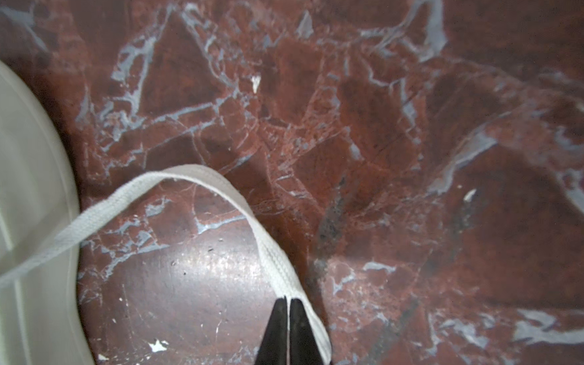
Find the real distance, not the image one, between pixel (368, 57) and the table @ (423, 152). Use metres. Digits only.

0.043

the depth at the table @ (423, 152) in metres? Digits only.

0.096

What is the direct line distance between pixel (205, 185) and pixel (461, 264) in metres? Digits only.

0.124

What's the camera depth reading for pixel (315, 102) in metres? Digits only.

0.098

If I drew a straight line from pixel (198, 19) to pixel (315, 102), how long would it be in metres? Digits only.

0.062

